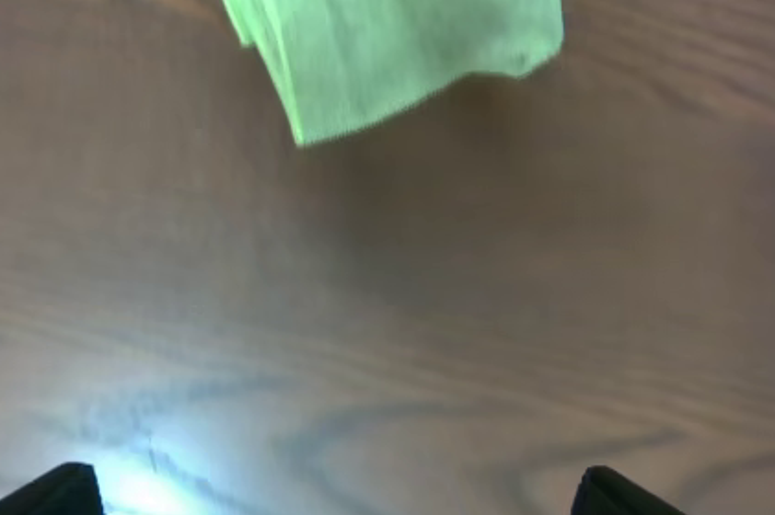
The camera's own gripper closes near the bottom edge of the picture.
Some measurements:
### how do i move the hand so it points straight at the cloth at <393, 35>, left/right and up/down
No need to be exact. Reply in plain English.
That's 0.03 m to the right and 0.05 m up.

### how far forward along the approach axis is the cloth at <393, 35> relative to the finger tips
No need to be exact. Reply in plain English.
The cloth at <393, 35> is 0.26 m ahead.

